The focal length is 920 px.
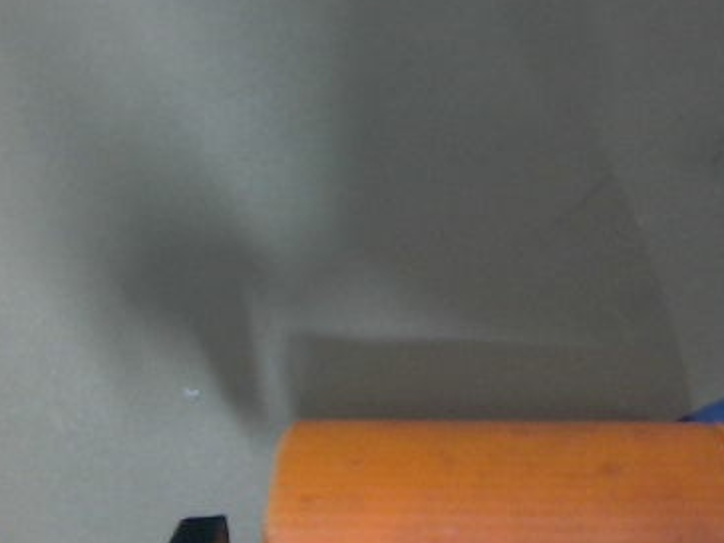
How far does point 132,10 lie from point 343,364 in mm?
78

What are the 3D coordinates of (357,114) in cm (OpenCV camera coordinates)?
(-0.1, -2.9, 17.1)

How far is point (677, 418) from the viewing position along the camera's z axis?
0.18 meters

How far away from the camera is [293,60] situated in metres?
0.17

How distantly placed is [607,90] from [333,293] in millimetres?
65

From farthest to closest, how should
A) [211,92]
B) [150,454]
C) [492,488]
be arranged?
[150,454]
[211,92]
[492,488]

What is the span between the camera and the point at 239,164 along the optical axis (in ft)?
0.58

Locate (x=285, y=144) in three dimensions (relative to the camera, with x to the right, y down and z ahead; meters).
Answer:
(-0.014, -0.024, 0.174)

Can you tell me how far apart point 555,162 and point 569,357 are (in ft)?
0.13

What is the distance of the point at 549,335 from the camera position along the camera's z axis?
7.08 inches

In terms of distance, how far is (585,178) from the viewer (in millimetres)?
171

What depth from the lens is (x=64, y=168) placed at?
0.18 metres

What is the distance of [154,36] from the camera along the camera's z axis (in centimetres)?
17.1

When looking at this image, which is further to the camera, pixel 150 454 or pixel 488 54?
pixel 150 454

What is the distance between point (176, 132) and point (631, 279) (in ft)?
0.30

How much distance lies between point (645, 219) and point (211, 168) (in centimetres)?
8.3

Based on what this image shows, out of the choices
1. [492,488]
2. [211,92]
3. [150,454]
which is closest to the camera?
[492,488]

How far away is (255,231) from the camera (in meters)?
0.18

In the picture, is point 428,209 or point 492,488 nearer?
point 492,488

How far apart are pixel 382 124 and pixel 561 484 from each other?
0.07 meters

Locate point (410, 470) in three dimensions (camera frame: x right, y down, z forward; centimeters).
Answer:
(0.8, 3.3, 15.6)

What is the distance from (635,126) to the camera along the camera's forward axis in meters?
0.17

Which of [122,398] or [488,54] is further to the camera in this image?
[122,398]
